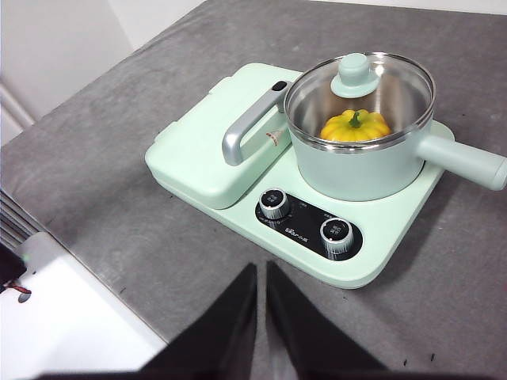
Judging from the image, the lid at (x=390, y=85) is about 15.4 centimeters long.
